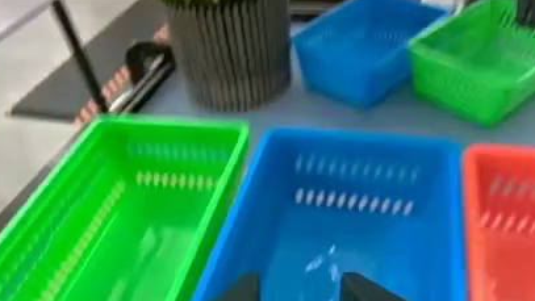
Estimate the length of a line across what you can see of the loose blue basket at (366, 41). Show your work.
True size ≈ 17.3 cm
Edge pixels: (305, 86), (437, 6)
Size in pixels = √((437 - 305)² + (86 - 6)²) = 154 px
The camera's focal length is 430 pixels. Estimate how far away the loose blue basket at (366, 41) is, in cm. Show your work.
Depth = focal length · true size / size in pixels = 430 · 17.3 / 154 = 48.3 cm
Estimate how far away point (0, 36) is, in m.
2.614
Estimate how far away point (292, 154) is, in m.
0.269
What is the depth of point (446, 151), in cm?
23.4
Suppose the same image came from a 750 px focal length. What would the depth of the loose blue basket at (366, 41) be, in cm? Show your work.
Depth = focal length · true size / size in pixels = 750 · 17.3 / 154 = 84.3 cm
